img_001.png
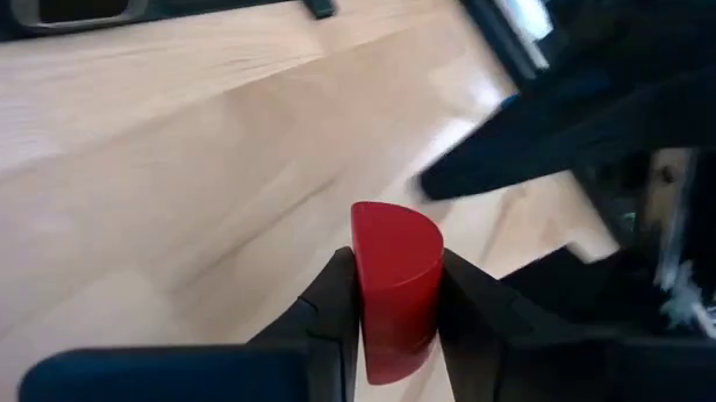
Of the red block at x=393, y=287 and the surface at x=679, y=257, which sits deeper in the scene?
surface at x=679, y=257
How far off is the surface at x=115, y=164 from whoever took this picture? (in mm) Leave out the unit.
143
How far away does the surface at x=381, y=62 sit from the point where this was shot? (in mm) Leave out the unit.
299
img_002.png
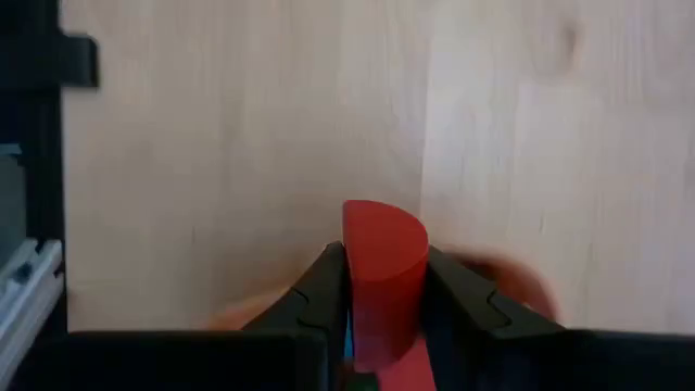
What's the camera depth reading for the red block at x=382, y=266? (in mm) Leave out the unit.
79
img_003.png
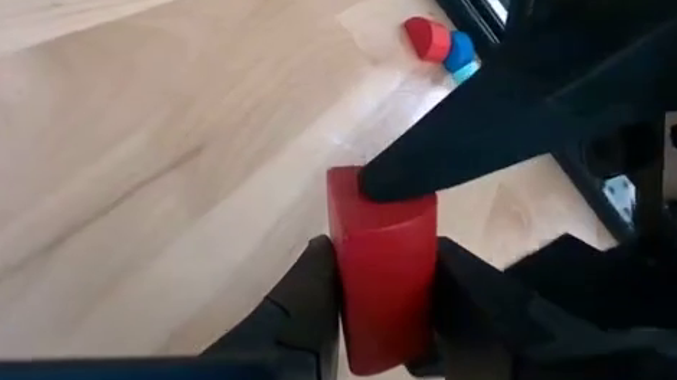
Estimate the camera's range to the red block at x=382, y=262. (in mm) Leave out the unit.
84
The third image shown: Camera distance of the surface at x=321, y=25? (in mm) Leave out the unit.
314
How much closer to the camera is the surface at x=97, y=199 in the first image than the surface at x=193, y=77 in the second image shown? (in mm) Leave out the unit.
42
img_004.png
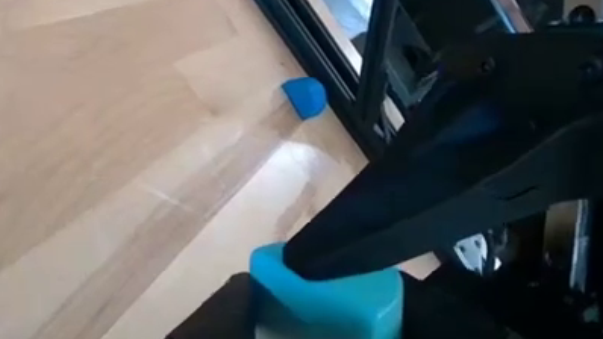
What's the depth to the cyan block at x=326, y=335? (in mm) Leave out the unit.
85
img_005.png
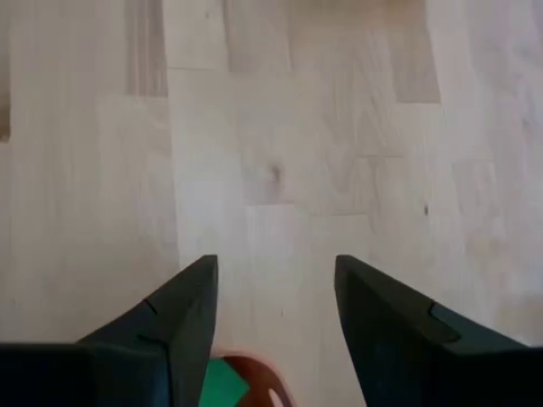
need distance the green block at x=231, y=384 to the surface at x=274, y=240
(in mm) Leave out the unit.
94
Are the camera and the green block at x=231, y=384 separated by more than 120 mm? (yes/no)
yes
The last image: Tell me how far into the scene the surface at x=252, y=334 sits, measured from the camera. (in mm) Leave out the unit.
236
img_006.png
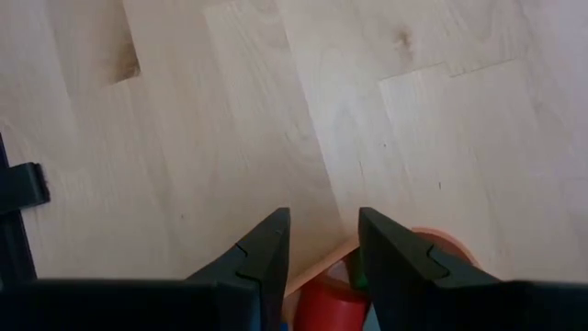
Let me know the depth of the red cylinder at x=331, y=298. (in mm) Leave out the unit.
156
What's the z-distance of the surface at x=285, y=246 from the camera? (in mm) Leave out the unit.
88
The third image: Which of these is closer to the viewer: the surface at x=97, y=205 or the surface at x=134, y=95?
surface at x=97, y=205
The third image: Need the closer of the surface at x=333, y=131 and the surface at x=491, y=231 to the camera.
surface at x=333, y=131
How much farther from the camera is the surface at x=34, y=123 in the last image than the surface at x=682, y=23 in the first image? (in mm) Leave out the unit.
97
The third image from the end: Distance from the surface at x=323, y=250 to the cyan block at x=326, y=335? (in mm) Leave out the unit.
15
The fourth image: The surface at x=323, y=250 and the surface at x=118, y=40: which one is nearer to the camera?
surface at x=323, y=250
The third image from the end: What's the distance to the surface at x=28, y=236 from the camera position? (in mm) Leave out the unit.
191
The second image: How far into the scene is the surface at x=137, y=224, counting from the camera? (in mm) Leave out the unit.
182
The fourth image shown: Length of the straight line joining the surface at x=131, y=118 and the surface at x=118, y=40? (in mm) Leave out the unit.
57
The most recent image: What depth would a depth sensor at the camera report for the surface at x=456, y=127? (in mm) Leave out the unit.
187
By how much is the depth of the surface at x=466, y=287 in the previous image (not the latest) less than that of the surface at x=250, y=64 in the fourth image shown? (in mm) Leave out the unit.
109
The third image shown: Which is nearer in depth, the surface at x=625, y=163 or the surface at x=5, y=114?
surface at x=625, y=163
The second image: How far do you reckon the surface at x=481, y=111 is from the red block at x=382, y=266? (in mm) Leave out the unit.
131
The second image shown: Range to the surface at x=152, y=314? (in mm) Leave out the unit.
186
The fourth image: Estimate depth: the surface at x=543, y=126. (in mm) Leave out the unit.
102
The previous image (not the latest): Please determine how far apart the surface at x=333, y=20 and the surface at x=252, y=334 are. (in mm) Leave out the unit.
250
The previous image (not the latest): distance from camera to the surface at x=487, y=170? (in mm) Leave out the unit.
335
